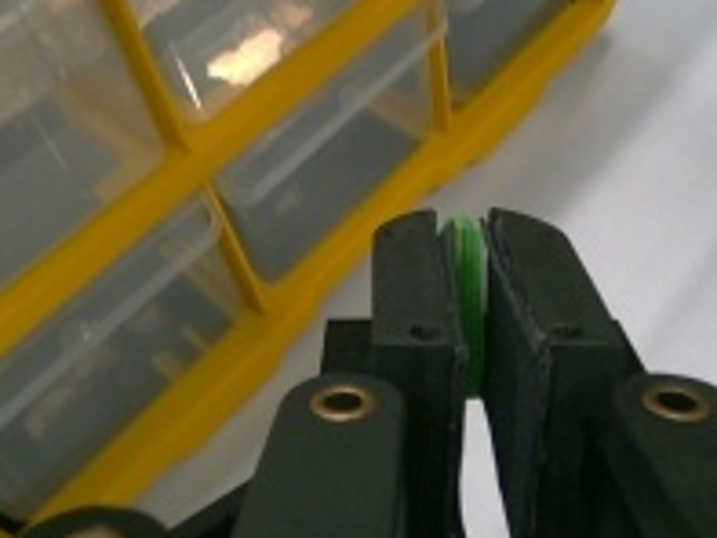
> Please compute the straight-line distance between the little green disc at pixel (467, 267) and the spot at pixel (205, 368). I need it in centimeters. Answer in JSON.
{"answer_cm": 23.0}
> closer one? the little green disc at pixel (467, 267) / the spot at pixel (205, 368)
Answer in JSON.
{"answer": "little green disc at pixel (467, 267)"}
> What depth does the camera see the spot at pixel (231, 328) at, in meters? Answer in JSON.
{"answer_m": 0.320}
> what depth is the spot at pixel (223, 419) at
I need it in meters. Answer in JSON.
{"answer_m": 0.320}
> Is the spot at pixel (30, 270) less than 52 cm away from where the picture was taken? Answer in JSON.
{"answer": true}
